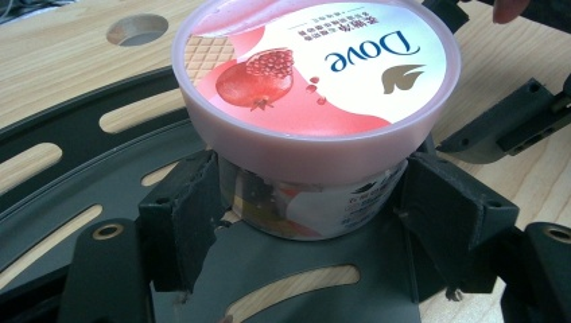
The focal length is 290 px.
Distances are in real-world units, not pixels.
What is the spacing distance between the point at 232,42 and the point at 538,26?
27.6 centimetres

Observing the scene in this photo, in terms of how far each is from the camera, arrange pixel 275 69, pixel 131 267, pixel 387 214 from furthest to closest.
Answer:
pixel 387 214 > pixel 275 69 > pixel 131 267

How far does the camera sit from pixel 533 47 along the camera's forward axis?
22.2 cm

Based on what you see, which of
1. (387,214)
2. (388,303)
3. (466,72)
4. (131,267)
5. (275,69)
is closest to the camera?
(131,267)

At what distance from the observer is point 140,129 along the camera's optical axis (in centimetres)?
16.1

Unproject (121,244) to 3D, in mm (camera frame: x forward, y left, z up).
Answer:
(60, 34, -17)

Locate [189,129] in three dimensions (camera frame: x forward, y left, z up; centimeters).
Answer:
(16.9, 5.6, 1.9)

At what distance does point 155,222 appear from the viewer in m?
0.07

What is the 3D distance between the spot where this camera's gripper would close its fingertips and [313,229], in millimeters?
20

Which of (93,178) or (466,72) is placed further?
(466,72)

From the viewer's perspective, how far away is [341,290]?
0.389 feet

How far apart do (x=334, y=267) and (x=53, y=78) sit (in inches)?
8.89

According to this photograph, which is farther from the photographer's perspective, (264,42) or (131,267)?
(264,42)

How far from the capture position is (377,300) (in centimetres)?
11.6

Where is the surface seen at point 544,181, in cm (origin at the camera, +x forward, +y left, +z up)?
(15.2, -13.5, -1.0)

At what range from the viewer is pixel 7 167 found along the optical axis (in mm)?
150

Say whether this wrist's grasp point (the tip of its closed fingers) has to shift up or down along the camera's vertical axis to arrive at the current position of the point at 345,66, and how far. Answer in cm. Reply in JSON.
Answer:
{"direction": "up", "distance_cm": 3.7}

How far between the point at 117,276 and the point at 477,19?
1.016 ft

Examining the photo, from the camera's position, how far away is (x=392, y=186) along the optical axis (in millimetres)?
98

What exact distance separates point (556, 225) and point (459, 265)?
2.2cm

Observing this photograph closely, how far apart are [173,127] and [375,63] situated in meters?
0.12

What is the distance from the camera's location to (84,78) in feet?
0.67

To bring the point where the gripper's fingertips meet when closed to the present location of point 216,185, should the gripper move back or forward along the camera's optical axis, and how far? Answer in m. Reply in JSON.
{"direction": "back", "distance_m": 0.024}

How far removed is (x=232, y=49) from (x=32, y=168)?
0.429 feet

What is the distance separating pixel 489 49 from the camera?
22.2 cm

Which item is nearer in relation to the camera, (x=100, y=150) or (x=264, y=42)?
(x=264, y=42)

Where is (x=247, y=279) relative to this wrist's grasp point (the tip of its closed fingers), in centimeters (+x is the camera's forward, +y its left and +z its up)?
(0.8, 2.6, -4.2)
